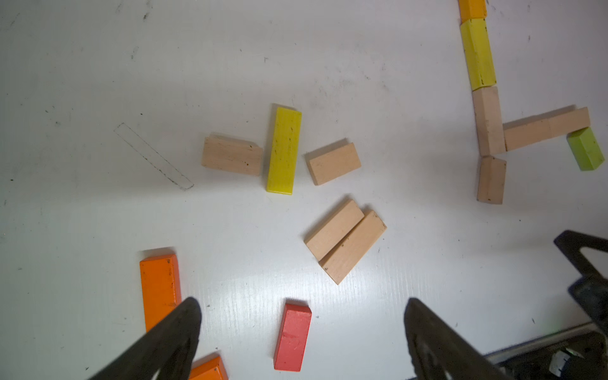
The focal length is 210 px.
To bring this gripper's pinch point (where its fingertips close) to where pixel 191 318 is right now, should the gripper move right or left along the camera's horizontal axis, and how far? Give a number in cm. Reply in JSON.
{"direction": "left", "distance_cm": 4.6}

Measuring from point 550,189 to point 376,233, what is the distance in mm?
317

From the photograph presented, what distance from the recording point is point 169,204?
0.721 feet

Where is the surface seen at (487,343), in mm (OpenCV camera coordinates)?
(264, 205, 300)

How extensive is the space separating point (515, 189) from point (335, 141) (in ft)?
0.955

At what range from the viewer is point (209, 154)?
0.709ft

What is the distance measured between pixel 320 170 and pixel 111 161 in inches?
8.35

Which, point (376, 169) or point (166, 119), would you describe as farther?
point (376, 169)

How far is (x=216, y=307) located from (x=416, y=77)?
361 mm

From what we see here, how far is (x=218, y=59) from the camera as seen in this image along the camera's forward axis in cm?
23.3

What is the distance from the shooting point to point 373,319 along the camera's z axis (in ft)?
0.866

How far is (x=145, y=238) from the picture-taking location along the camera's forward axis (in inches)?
8.45

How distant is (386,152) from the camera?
0.272 m

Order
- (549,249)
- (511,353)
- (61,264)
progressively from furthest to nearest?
1. (549,249)
2. (511,353)
3. (61,264)

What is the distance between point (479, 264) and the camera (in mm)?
299

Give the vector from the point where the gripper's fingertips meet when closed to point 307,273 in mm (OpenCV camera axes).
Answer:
(7, 42, 153)

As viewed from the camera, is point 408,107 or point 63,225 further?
point 408,107

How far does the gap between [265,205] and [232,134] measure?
8.2 cm

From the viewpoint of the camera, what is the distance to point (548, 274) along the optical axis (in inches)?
12.86

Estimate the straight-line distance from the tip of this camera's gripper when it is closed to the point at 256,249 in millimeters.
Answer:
151

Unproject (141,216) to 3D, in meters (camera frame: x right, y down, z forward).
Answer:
(-0.163, 0.026, 0.214)

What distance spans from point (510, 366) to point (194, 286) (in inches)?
17.26

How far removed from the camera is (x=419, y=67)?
0.286m

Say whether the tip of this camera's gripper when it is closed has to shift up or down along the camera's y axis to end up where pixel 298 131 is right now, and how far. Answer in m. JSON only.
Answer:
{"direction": "up", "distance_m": 0.110}

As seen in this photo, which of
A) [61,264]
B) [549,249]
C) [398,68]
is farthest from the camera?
[549,249]

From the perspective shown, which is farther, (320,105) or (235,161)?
(320,105)

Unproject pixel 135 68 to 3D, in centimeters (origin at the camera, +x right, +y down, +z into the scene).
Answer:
(-17.0, -11.5, 21.6)
